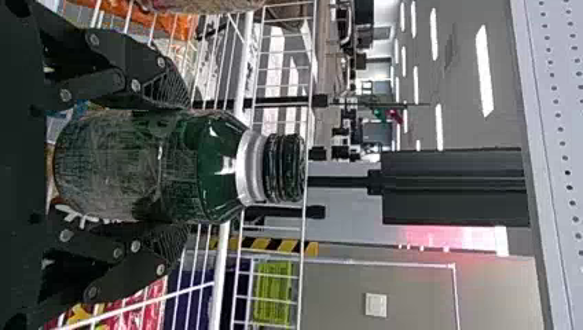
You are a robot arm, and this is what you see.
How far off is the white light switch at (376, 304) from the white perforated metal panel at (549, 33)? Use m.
1.774 m
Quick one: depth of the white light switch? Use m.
1.795 m
